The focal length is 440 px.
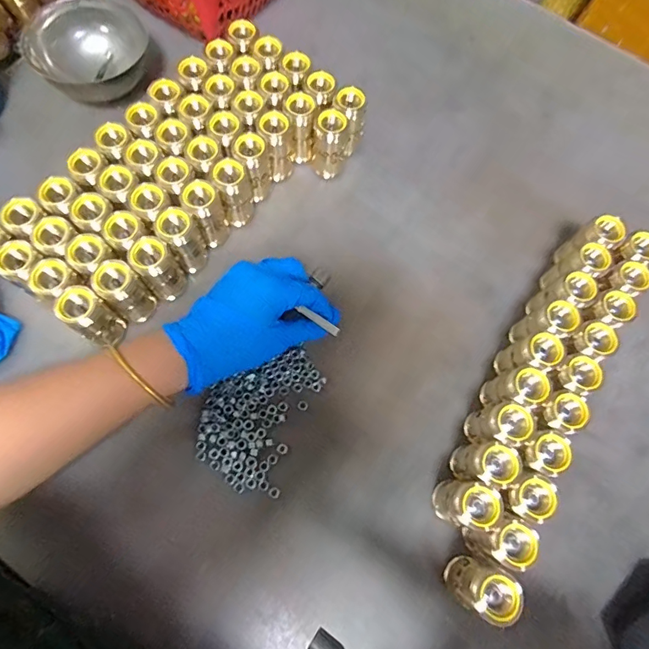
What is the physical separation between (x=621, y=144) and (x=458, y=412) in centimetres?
33.2

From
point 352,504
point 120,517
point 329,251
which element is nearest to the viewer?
point 120,517

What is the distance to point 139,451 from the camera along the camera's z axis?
344mm

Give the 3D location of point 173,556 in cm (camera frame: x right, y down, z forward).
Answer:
(-10.9, 16.7, 31.7)

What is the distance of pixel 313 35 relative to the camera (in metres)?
0.480

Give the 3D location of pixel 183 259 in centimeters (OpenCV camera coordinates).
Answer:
(-12.2, -5.6, 38.2)

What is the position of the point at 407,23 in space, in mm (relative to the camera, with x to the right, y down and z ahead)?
(96, -350, 511)

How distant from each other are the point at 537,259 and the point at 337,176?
209 mm

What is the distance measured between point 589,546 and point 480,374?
0.158 m

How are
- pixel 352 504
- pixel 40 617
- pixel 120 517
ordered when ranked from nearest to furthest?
pixel 40 617, pixel 120 517, pixel 352 504

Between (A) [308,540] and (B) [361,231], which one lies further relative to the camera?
(B) [361,231]

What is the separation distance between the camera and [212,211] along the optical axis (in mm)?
379

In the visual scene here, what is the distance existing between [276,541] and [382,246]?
0.271 m

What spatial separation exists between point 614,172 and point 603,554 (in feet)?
1.162

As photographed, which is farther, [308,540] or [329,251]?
[329,251]

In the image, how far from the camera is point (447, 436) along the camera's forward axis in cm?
37.0

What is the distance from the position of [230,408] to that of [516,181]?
35.8 centimetres

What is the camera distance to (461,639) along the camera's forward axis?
0.325m

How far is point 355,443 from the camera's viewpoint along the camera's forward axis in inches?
14.38

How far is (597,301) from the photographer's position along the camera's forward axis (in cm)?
36.5

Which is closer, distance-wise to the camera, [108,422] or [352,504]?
[108,422]

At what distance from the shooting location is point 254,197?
40.1cm

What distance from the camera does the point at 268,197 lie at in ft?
1.367
